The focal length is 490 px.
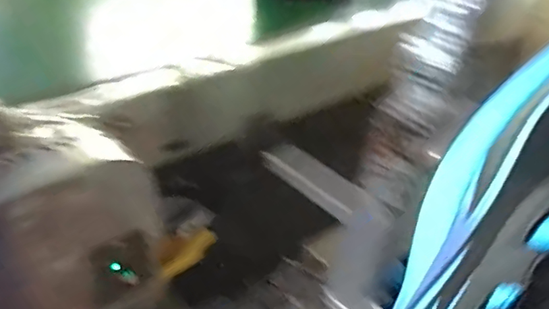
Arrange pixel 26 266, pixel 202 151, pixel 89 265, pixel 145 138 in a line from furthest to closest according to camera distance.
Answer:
pixel 202 151 → pixel 145 138 → pixel 89 265 → pixel 26 266

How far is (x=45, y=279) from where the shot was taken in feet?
1.284

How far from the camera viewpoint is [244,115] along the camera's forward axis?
1.885ft

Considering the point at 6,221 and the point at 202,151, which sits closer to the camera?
the point at 6,221

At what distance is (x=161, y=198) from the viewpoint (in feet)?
1.865

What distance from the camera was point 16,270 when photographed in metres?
0.366

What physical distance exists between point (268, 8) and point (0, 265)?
23.58 inches

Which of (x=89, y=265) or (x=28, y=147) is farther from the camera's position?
(x=89, y=265)

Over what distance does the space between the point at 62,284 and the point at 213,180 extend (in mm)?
231

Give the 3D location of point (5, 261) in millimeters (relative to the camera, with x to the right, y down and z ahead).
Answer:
(-213, 85, 355)

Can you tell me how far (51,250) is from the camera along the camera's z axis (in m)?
0.383

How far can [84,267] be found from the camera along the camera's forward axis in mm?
415

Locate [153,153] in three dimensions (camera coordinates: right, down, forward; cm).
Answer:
(-13.3, -0.2, 52.5)

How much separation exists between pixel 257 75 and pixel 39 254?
11.69 inches

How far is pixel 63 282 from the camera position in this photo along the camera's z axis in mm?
405

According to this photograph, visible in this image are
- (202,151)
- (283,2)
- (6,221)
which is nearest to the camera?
(6,221)

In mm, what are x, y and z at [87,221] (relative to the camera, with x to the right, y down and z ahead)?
(-157, 56, 393)

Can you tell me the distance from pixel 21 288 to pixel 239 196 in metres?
0.302

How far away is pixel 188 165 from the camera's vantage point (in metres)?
0.562

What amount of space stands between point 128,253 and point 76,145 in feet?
0.386

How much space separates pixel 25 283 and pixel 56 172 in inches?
4.11

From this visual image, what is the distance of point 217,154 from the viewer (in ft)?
1.885

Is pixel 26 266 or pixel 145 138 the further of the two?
pixel 145 138
